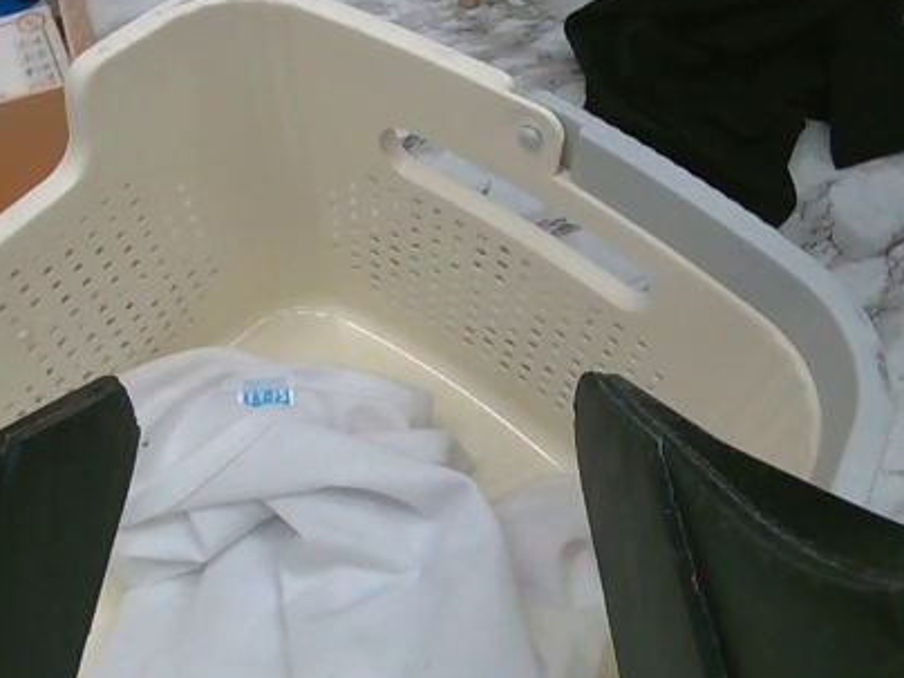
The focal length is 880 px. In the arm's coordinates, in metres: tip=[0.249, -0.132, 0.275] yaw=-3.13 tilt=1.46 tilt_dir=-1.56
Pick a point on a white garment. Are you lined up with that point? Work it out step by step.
White garment: pixel (325, 647)
Spot straight below the gripper: (384, 645)
Error right in the picture ≈ -0.022 m
Error up in the picture ≈ 0.000 m
Picture right, in the arm's axes = (cos(yaw), sin(yaw)) = (cos(-3.13), sin(-3.13)) = (-1.000, -0.012)
Picture up, in the arm's axes = (-sin(yaw), cos(yaw)) = (0.012, -1.000)
Move = error right · picture right + error up · picture up = -0.022 · (-1.000, -0.012) + 0.000 · (0.012, -1.000) = (0.022, 0.000) m
New position = tip + move = (0.249, -0.132) + (0.022, 0.000) = (0.271, -0.132) m
Length of the move = √(0.022² + 0.000²) = 0.022 m
Lined up (within 0.02 m)? 0.022 ≥ 0.02, so no
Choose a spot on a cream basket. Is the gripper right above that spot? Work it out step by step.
Cream basket: pixel (236, 200)
Spot straight below the gripper: (384, 645)
Error right in the picture ≈ -0.062 m
Error up in the picture ≈ 0.172 m
Picture right, in the arm's axes = (cos(yaw), sin(yaw)) = (cos(-3.13), sin(-3.13)) = (-1.000, -0.012)
Picture up, in the arm's axes = (-sin(yaw), cos(yaw)) = (0.012, -1.000)
Move = error right · picture right + error up · picture up = -0.062 · (-1.000, -0.012) + 0.172 · (0.012, -1.000) = (0.064, -0.171) m
New position = tip + move = (0.249, -0.132) + (0.064, -0.171) = (0.313, -0.303) m
Length of the move = √(0.064² + (-0.171)²) = 0.183 m
Lined up (within 0.02 m)? 0.183 ≥ 0.02, so no
